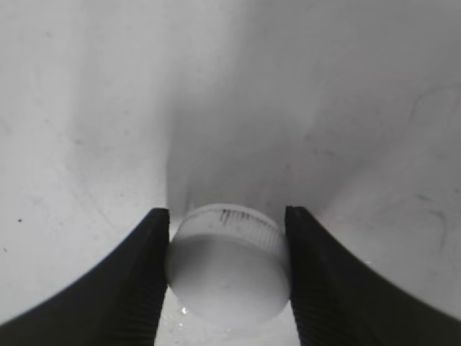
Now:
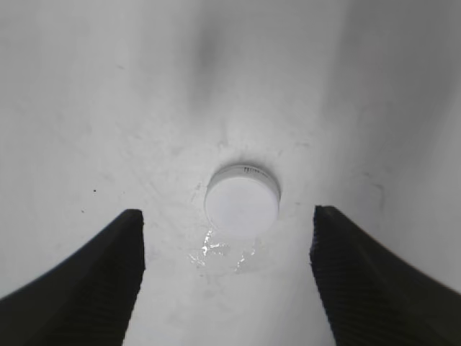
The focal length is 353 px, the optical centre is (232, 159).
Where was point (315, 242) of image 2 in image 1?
on the gripper
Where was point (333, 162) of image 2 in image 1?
[373, 183]
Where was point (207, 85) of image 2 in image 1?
[180, 62]
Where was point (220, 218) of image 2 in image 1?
hidden
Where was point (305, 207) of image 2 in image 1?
hidden
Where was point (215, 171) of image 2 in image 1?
[194, 194]
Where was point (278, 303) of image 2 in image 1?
out of view
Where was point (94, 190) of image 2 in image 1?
[19, 220]
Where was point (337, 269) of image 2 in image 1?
on the gripper
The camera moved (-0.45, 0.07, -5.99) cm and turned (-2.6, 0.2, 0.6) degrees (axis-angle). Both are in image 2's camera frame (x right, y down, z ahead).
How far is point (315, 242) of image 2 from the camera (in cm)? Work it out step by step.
Same point in image 1: it moves with the camera, so can't triangulate
Estimated depth ~ 11.7 cm
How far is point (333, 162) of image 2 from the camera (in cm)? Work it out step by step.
Same point in image 1: (373, 183)
Lens distortion: small
Corrected for the turn = (373, 183) rotated by (2.6, -0.2, -0.6) degrees = (371, 165)
Shift in x = 371 - 333 = 38 px
Pixels from centre = 371 - 232 = 139 px
Depth = (focal length * move right - pixels from centre * move ahead) / shift = (353 * (-0.45) - 139 * (-5.99)) / 38 = (-158.85 - (-832.61)) / 38 = 673.76 / 38 = 17.7 cm
